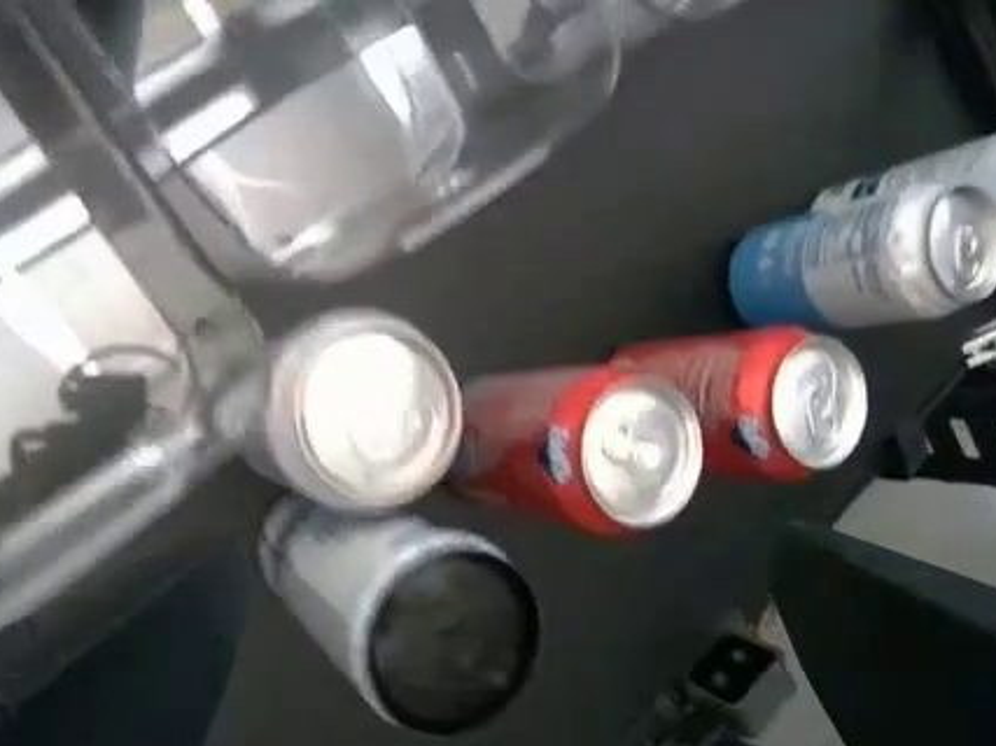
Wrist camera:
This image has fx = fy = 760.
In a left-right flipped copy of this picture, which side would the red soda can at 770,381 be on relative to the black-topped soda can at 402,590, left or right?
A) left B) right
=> A
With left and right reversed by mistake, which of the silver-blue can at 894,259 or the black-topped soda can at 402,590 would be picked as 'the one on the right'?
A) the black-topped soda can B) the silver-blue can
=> A
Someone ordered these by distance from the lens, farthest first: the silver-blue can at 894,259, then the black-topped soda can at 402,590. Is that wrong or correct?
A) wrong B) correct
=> B
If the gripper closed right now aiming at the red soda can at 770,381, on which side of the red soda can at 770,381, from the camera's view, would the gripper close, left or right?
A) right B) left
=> B
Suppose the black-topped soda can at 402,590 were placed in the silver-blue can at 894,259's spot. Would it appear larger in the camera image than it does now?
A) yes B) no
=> B
